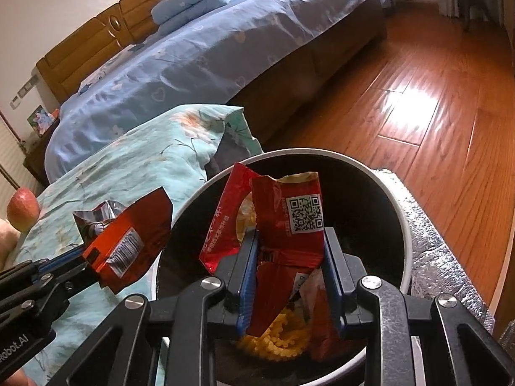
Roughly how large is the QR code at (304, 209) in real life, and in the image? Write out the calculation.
Real span ≈ 1.5 cm
Endpoints: (303, 196), (308, 232)
Apparent span = sqrt((308 - 303)^2 + (232 - 196)^2) = 36 px
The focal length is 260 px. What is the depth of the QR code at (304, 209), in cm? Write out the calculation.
Depth = focal length * real span / apparent span = 260 * 1.5 / 36 = 10.8 cm
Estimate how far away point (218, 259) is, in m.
0.119
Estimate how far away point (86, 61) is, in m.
1.661
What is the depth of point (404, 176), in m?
0.706
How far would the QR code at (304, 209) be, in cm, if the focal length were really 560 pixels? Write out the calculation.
Depth = focal length * real span / apparent span = 560 * 1.5 / 36 = 23.3 cm
